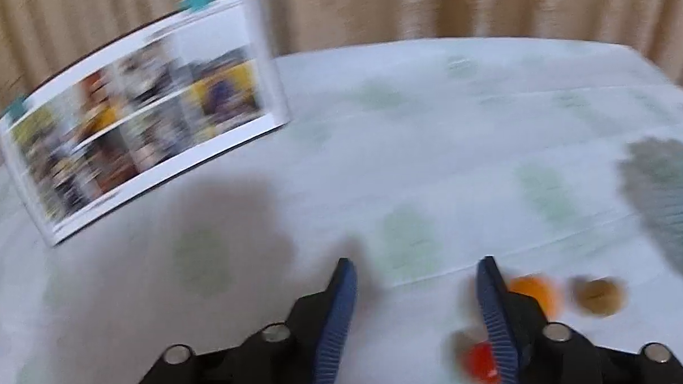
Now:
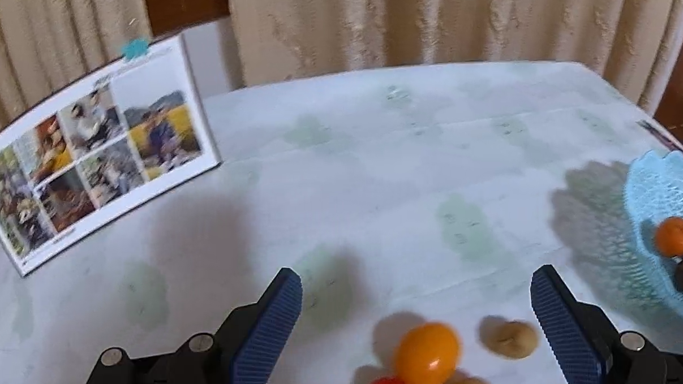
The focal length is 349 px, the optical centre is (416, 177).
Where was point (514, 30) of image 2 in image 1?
[562, 11]
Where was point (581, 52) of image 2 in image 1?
[625, 36]
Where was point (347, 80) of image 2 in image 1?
[411, 48]
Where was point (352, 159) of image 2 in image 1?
[425, 123]
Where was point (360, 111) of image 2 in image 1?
[426, 78]
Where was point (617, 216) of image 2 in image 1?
[678, 188]
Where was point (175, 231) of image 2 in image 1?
[236, 193]
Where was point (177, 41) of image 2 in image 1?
out of view
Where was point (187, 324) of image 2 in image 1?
[253, 293]
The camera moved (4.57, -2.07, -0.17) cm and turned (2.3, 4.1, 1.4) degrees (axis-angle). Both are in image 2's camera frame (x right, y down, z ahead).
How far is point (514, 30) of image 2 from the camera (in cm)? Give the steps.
Match in image 1: (562, 11)
Lens distortion: too large to triangulate
Depth by eye ≈ 78.1 cm
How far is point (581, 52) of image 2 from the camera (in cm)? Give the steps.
Match in image 1: (625, 36)
Lens distortion: too large to triangulate
Depth by eye ≈ 81.8 cm
